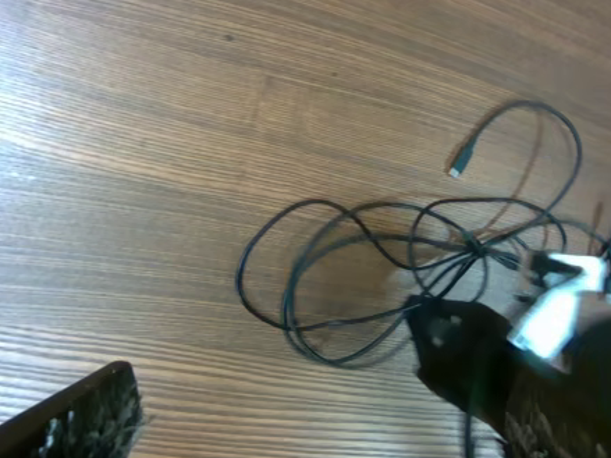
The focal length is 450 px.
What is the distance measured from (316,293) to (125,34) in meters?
0.245

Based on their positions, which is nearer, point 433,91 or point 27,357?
point 27,357

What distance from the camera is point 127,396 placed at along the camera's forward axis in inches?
3.69

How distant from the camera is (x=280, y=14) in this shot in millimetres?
353

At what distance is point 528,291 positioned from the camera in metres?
0.305

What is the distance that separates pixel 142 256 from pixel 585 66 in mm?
446

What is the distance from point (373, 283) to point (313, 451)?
160 millimetres

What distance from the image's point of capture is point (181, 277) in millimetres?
357

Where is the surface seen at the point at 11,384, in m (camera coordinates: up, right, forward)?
(-0.113, -0.212, 0.336)

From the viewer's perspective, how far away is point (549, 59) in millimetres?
417

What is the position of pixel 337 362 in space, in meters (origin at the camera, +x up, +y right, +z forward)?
(-0.118, 0.029, 0.397)

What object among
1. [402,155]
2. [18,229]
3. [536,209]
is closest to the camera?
[18,229]

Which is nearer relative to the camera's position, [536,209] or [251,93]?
[251,93]

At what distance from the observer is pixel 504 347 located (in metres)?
0.283

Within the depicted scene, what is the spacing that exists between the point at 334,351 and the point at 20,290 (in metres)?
0.247

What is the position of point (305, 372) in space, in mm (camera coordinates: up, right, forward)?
(-124, 0, 391)

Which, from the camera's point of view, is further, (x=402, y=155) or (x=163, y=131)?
(x=402, y=155)

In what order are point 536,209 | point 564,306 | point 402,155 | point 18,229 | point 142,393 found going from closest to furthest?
point 564,306 < point 18,229 < point 142,393 < point 402,155 < point 536,209

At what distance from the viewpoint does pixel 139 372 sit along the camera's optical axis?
1.171 feet

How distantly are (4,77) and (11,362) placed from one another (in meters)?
0.200

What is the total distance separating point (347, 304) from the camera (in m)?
0.393

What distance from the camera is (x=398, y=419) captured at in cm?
42.0

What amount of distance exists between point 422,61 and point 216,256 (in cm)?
24.1
